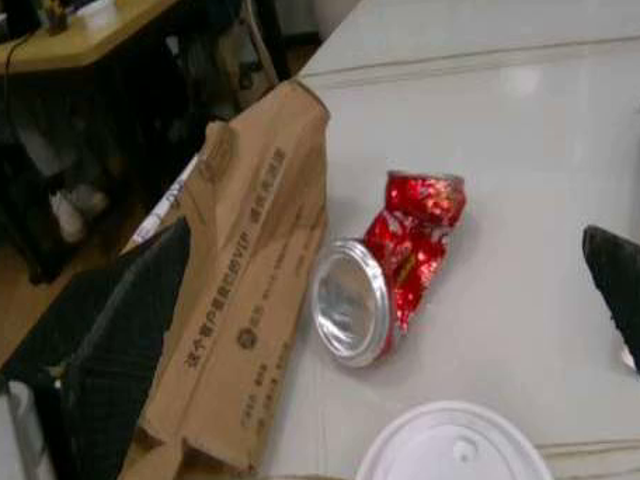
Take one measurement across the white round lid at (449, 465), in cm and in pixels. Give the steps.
True span ≈ 8.3 cm
Edges: (360, 465), (548, 465)
Span in pixels = 548 - 360 = 188 px
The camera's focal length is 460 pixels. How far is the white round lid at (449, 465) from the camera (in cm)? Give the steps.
Depth = focal length * true span / span in pixels = 460 * 8.3 / 188 = 20.3 cm
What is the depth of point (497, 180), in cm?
34.7
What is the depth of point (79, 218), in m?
1.874
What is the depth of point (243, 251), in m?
0.317
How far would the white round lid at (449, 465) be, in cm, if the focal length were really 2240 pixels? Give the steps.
Depth = focal length * true span / span in pixels = 2240 * 8.3 / 188 = 98.9 cm
